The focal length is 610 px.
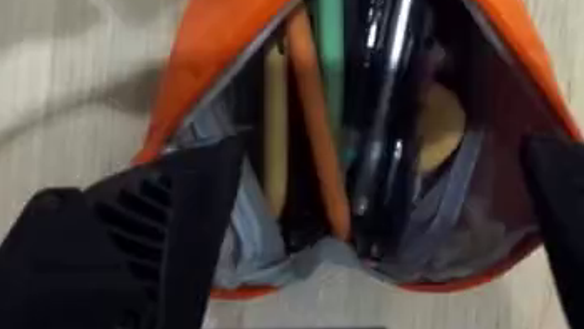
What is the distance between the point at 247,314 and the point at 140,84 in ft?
0.375

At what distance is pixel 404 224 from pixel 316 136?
2.02 inches

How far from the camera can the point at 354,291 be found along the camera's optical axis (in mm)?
294

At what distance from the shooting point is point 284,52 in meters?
0.252

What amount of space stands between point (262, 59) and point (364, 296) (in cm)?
12.3

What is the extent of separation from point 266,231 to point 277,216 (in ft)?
0.040

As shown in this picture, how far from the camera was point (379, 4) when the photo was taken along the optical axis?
23.5 centimetres

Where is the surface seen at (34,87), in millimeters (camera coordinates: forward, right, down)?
(271, -106, -33)

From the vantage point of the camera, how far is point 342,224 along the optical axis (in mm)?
254

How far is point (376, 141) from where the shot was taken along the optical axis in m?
0.241

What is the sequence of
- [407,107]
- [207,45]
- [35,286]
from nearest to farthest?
[35,286] < [207,45] < [407,107]

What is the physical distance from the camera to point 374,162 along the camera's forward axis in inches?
9.56

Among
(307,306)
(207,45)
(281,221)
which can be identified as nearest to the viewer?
(207,45)

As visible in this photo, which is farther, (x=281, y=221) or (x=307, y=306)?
(x=307, y=306)

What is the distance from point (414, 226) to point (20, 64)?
0.579ft

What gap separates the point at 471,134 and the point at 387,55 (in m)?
0.046

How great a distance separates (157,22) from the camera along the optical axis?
0.269 metres

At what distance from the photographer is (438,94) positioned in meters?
0.240

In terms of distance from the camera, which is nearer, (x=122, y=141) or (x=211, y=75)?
(x=211, y=75)

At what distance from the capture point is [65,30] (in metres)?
0.268

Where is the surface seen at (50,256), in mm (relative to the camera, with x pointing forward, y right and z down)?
(174, -62, 24)

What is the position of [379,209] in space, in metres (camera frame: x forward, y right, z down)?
(0.248, 0.036, 0.018)
